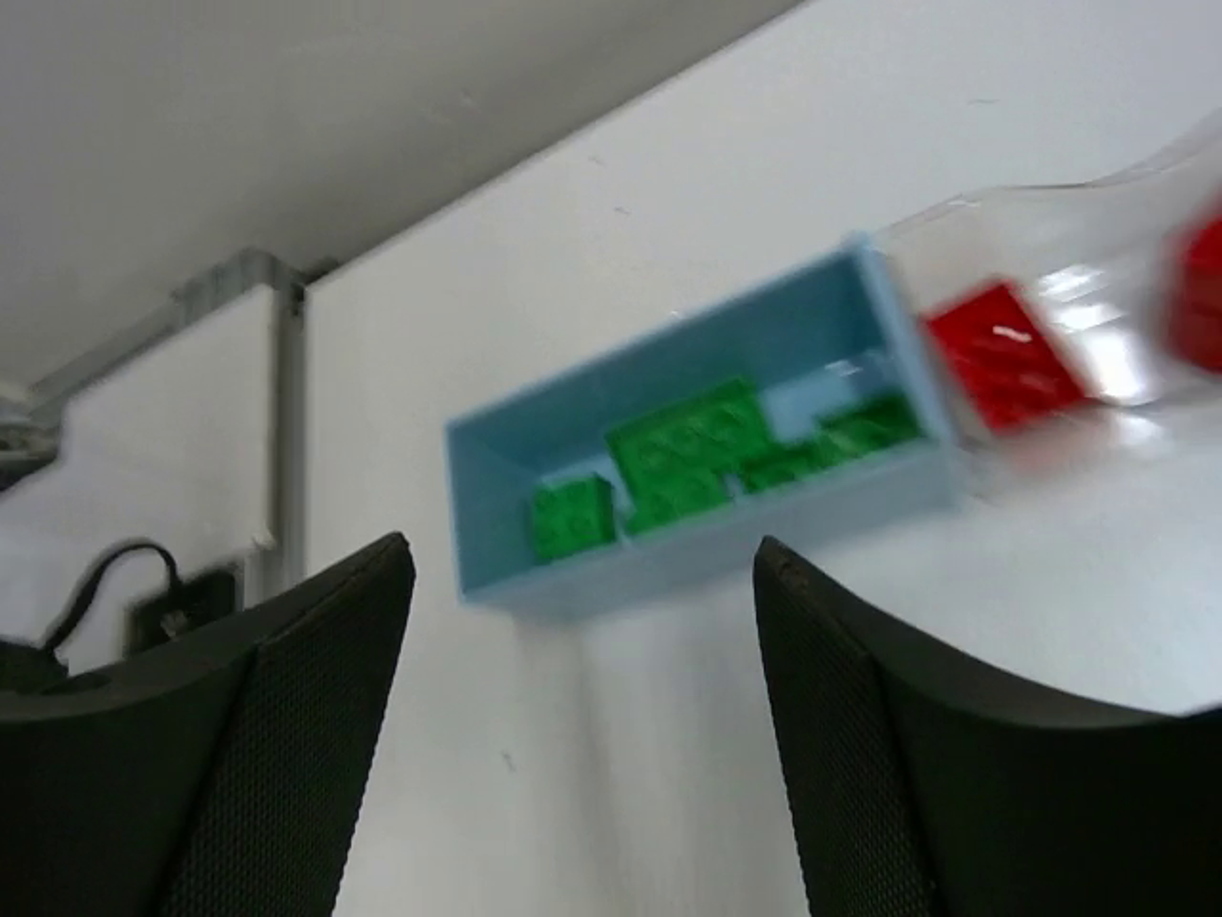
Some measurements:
**Suppose a toy car drives from the red lego located at <999, 354> straight to the photo's right side. Does it have to cross the middle of the photo?**
no

**Does the red lego located at <999, 354> need a bigger clear spot on the shelf than the light blue container located at <825, 339> before the robot sets it down?**
no

**With a close-up lens at one fixed working distance, which of the red lego located at <999, 354> or the light blue container located at <825, 339> would take more scanning to image completely?**
the light blue container

